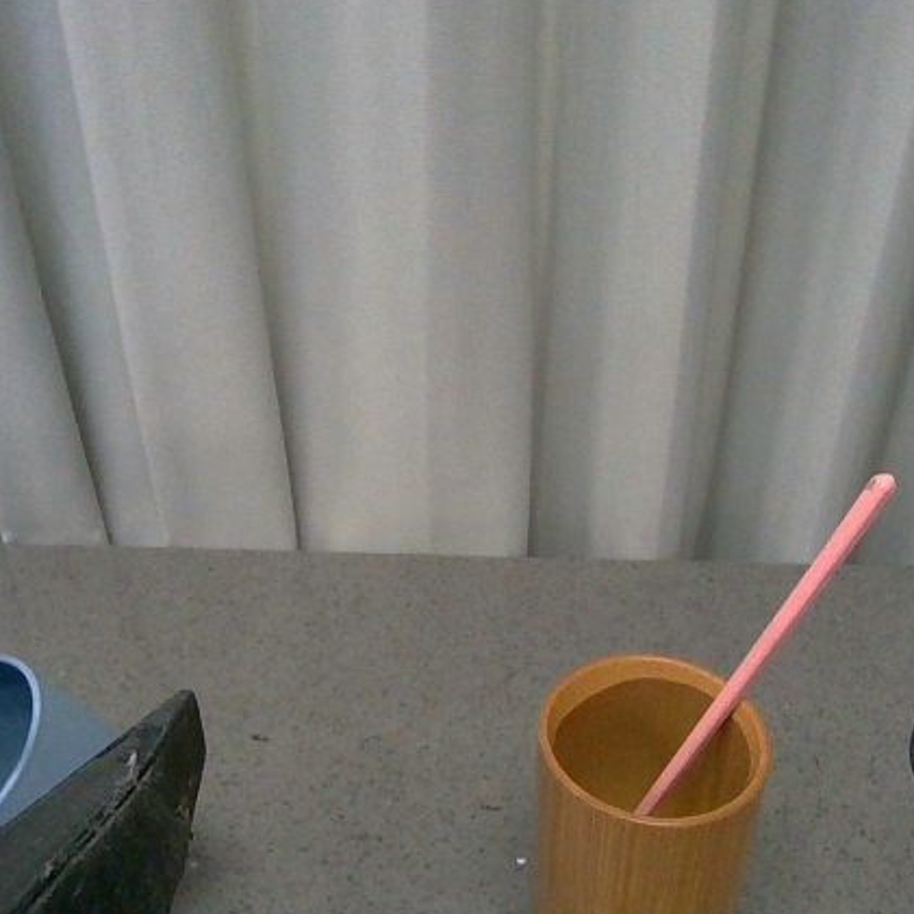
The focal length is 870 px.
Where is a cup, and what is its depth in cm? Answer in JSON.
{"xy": [635, 895], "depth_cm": 29.7}
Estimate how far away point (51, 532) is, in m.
0.644
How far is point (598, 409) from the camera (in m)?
0.604
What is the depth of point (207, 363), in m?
0.558
